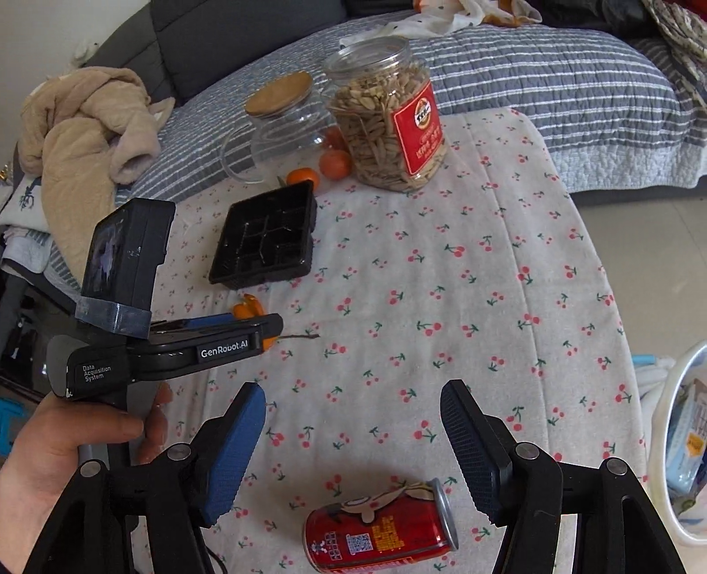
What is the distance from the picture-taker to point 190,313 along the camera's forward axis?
1.157 ft

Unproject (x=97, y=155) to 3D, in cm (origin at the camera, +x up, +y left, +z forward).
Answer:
(34.3, 62.4, 54.5)

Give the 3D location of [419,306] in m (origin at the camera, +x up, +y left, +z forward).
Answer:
(-0.008, -0.052, 0.256)

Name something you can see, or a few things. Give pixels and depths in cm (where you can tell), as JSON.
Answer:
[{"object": "wooden lid", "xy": [278, 94], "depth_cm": 29.1}, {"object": "white trash bin", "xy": [681, 446]}, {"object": "tiled floor", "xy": [654, 247]}, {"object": "striped sofa", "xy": [553, 75], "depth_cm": 30.9}, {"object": "red can", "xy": [380, 530], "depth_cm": 14.1}]

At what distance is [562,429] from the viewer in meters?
0.173

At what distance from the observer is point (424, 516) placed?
5.47 inches

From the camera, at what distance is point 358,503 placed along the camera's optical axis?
0.164 meters

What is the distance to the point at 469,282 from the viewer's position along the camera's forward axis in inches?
9.88

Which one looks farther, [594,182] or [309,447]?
[594,182]

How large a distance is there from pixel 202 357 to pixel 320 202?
9.67 inches

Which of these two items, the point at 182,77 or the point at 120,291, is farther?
the point at 182,77

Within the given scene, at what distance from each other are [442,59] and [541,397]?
1.408 ft

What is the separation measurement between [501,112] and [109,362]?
0.473 m

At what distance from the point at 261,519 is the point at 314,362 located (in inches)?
5.56

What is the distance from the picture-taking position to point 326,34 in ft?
1.933

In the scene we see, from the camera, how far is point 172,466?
0.064 metres

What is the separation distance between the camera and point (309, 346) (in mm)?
271

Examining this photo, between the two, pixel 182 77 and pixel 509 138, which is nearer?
pixel 509 138
